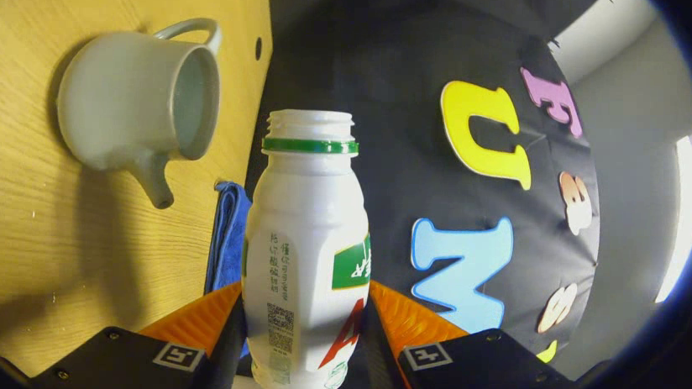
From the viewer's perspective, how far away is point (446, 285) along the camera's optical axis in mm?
514

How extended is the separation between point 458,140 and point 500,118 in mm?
202

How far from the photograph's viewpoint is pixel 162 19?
0.479ft

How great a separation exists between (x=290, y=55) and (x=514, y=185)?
0.67 meters

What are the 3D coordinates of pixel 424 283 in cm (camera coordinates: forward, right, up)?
(50.7, 16.5, -20.7)

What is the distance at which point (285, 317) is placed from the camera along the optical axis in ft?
0.32

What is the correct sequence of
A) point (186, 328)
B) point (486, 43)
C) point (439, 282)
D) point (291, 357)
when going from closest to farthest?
1. point (186, 328)
2. point (291, 357)
3. point (439, 282)
4. point (486, 43)

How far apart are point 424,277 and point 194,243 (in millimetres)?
428

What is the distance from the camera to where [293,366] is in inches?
4.14

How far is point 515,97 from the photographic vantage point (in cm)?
71.1

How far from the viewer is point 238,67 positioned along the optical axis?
0.39 m

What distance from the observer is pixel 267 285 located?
9.5cm

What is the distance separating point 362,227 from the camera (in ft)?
0.34

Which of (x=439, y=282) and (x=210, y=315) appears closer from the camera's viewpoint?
(x=210, y=315)

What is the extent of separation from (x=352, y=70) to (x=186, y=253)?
0.56 metres

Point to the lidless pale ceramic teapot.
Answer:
(137, 100)

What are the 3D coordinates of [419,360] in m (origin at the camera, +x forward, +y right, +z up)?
(0.068, 0.026, -0.060)

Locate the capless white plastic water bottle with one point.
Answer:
[306,254]

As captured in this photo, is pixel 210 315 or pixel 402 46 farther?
pixel 402 46
